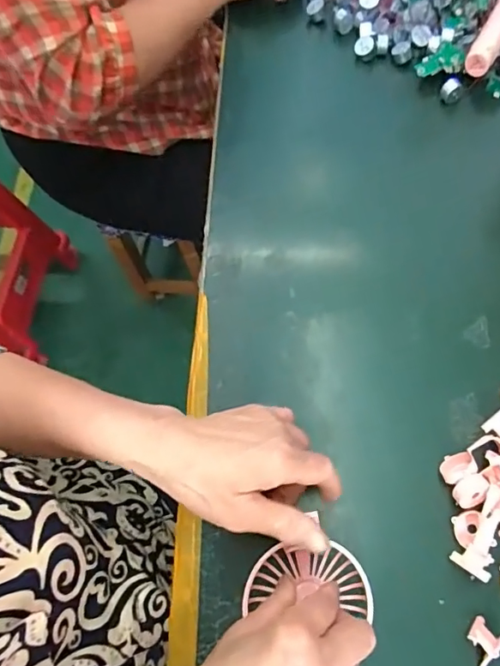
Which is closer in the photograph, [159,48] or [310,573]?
[310,573]

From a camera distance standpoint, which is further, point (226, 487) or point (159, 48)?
point (159, 48)

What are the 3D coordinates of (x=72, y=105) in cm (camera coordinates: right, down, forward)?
(-19.8, -26.2, 60.0)

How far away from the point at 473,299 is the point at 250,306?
0.216m

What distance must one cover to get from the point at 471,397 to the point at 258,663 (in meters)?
0.267

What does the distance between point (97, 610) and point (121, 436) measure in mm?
110

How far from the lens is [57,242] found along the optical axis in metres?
1.299

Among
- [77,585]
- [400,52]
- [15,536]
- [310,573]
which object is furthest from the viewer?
[400,52]

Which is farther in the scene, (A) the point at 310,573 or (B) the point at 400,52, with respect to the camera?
(B) the point at 400,52

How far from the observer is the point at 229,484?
0.313m

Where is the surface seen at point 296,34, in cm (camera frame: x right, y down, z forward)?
(6.3, -36.7, 60.3)

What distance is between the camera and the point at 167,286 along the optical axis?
4.073 ft

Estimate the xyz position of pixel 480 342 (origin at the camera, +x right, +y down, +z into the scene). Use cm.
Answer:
(21.6, 1.0, 41.8)

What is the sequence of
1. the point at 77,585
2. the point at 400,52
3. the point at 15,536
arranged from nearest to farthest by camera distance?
the point at 15,536 → the point at 77,585 → the point at 400,52

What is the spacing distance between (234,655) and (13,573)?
125 mm

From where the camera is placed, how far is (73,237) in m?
1.339

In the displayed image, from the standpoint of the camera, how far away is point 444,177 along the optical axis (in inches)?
20.04

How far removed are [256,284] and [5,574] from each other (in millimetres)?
305

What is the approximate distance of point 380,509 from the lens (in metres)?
0.370

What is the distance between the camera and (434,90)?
548 millimetres

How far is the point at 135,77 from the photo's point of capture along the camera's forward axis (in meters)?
0.603

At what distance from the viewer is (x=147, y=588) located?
1.172 feet

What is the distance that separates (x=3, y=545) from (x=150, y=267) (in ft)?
3.417
